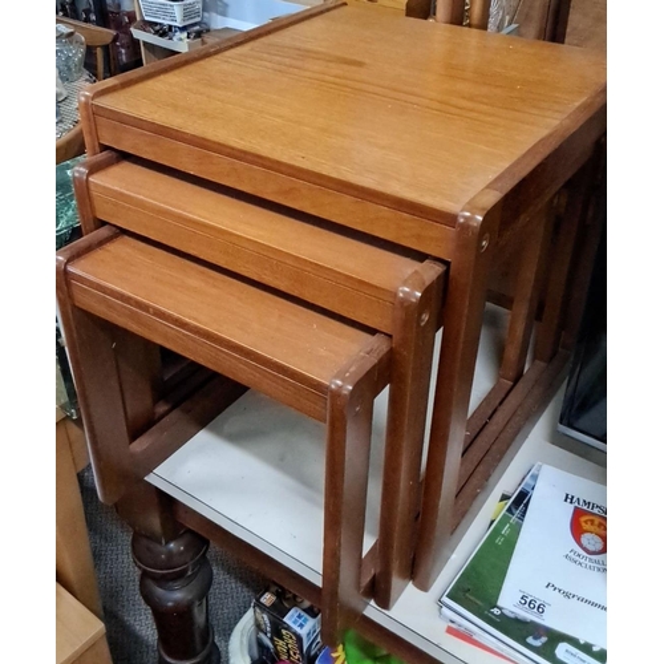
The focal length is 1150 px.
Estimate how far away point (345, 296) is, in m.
1.17
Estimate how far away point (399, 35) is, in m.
1.49
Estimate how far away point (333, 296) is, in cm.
117.9
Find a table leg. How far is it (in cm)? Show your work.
Position in the image: (453, 384)
Endpoints: (424, 588), (488, 193)
Size in the image = sqrt((488 - 424)^2 + (588 - 193)^2) = 400 px
Physical size ≈ 41.9 cm
Depth = focal length * physical size / size in the image = 1150 * 41.9 / 400 = 120.5 cm
